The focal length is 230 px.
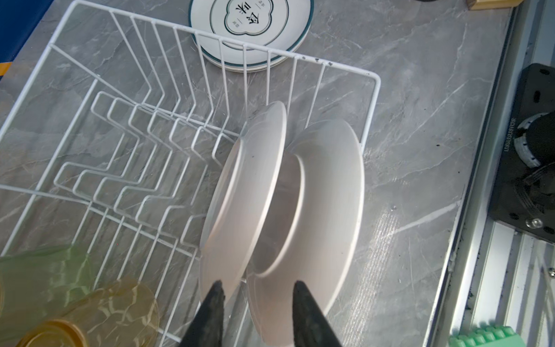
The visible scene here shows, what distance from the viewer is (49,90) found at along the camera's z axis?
33.8 cm

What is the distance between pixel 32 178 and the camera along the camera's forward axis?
31.0cm

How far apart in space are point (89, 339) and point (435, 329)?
0.336 m

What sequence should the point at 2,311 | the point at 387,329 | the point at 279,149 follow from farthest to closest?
the point at 387,329
the point at 2,311
the point at 279,149

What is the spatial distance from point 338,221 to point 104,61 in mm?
427

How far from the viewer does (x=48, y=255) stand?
0.747 ft

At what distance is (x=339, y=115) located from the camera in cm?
31.7

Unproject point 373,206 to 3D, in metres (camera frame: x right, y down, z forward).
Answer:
(0.116, 0.037, 0.295)

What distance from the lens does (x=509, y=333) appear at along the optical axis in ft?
0.840

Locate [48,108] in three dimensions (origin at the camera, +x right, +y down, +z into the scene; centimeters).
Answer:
(-36.6, -9.7, 33.2)

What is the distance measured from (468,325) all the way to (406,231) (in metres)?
0.105

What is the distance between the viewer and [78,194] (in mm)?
299

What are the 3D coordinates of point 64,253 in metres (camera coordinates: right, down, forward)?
(-0.240, 0.084, 0.242)

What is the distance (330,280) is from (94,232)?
12.68 inches

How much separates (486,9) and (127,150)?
0.543 m

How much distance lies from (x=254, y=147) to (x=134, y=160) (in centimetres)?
23.9

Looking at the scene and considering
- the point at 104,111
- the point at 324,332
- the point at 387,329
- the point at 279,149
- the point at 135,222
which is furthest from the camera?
the point at 104,111

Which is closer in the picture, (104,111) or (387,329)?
(387,329)

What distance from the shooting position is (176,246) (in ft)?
0.948

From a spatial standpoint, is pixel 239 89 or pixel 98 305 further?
pixel 239 89

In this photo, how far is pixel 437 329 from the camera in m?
0.273

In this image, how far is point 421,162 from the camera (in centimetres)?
30.4

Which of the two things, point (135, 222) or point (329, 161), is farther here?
point (135, 222)
